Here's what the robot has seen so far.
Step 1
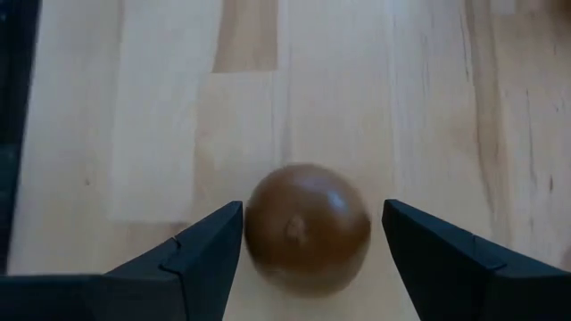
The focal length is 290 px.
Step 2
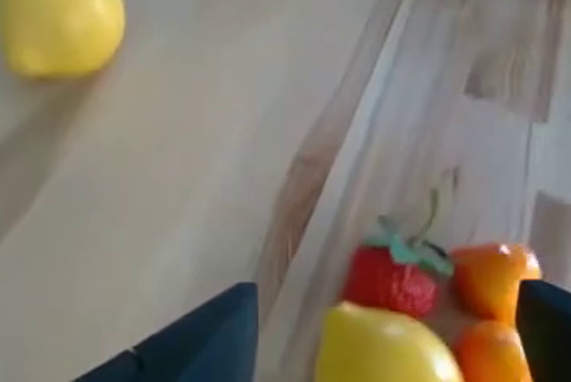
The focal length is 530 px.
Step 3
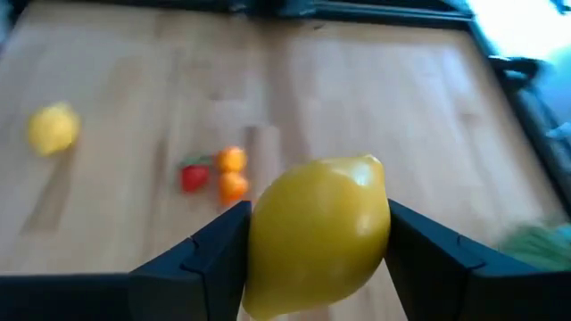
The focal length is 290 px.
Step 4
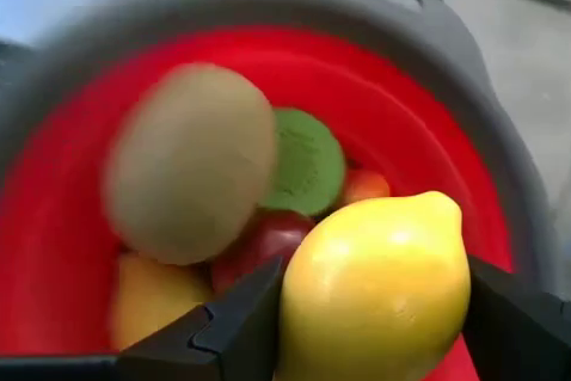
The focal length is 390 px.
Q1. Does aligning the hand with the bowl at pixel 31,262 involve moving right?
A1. No.

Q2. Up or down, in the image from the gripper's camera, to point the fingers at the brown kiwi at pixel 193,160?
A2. Up.

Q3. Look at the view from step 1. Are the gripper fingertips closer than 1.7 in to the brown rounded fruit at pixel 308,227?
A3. Yes.

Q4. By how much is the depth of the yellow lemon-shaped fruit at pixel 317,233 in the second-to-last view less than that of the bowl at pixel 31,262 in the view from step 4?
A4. 1.6 in.

